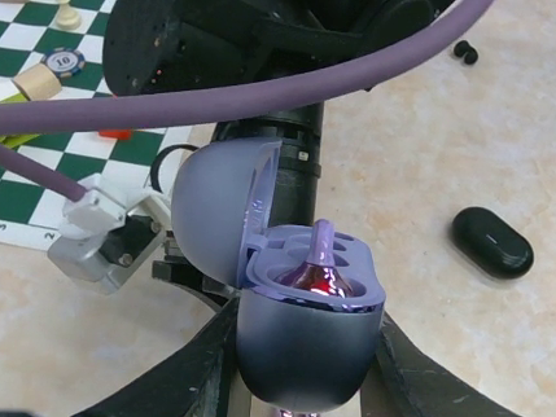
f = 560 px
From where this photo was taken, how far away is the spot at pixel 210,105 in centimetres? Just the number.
13.1

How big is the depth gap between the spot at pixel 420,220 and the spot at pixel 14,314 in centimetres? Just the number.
5.9

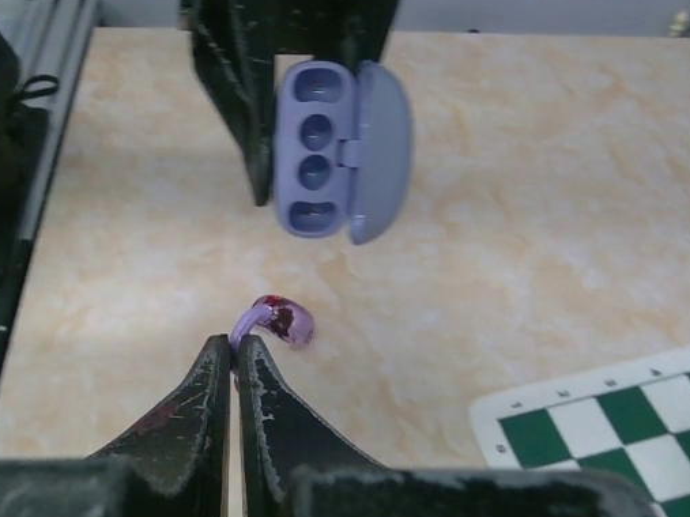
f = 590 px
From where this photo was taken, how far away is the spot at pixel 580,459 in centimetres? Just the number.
41.2

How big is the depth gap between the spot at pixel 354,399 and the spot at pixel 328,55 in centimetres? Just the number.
16.5

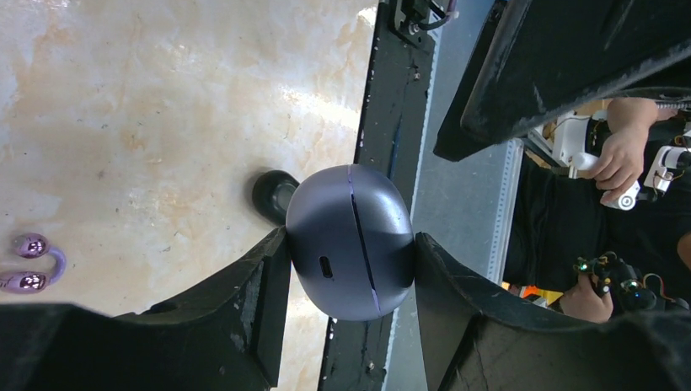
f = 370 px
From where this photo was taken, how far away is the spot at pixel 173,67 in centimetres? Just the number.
22.7

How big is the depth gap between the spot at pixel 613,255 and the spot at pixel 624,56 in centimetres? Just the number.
92.4

